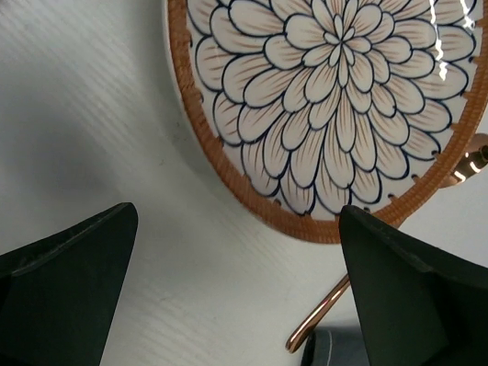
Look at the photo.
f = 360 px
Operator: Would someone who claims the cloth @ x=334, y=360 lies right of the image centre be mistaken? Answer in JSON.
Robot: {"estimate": "no"}
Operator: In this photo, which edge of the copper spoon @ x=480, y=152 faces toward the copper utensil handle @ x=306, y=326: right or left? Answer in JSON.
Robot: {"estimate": "left"}
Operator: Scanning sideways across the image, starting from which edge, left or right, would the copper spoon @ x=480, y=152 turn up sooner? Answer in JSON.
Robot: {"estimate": "right"}
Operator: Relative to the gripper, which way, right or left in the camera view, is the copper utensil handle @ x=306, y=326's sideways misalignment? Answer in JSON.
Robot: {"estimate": "right"}
